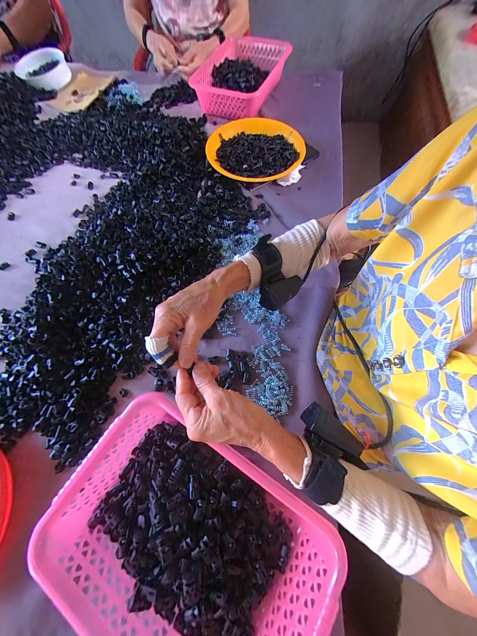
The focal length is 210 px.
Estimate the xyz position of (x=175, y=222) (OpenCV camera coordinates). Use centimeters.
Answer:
(-13.5, -20.4, 45.2)

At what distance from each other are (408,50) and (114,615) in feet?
6.960

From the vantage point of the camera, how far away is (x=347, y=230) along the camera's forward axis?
287 millimetres

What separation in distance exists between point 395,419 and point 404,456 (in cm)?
4.3

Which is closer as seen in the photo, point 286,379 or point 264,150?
point 286,379

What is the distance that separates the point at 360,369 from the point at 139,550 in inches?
14.51

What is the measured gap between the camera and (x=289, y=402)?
34.7cm

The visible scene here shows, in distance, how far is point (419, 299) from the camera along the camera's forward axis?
0.701 ft

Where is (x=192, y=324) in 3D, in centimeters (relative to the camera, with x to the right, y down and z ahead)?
(-5.1, 0.7, 23.3)

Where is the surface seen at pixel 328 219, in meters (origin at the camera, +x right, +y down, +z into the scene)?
(0.139, -0.152, 0.325)

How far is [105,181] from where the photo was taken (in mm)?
565

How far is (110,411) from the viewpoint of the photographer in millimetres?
356

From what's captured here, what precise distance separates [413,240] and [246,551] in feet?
1.400

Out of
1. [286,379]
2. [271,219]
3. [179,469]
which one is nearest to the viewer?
[179,469]

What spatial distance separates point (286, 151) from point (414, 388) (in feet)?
1.966

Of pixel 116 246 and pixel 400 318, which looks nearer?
pixel 400 318

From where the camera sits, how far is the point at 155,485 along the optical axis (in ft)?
0.934

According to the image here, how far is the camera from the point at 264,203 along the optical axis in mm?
511

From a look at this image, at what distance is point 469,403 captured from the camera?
6.76 inches

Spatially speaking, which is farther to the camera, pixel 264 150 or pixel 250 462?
pixel 264 150

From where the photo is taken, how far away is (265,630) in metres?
0.249

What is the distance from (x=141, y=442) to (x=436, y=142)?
1.609 feet

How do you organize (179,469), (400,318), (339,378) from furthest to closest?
(339,378) > (179,469) > (400,318)
